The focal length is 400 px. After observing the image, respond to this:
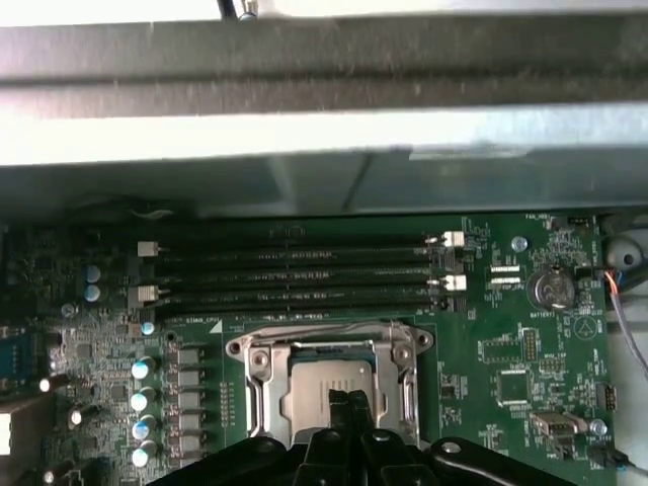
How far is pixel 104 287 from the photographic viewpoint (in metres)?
0.197

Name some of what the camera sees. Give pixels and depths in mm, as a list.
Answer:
- cpu cover [265, 393]: 192 mm
- coin battery [554, 292]: 198 mm

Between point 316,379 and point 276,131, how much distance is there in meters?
0.157

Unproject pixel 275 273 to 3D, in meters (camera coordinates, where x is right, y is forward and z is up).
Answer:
(-0.024, 0.199, -0.013)

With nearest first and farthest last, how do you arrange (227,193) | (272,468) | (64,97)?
(64,97)
(272,468)
(227,193)

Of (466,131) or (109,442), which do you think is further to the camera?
(109,442)

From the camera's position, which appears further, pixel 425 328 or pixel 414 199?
pixel 425 328

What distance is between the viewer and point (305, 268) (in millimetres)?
200

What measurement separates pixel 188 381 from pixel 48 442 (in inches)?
3.06

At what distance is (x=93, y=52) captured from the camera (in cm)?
5.2

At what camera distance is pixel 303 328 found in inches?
7.81

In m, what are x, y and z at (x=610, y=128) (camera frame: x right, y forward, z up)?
(0.040, 0.055, 0.017)

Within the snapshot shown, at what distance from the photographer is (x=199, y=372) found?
0.194 m

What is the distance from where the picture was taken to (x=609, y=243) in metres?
0.221

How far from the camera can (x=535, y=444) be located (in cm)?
20.0

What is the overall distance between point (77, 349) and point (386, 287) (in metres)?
0.156

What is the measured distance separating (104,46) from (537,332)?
0.216 meters

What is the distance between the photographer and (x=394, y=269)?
0.200 metres
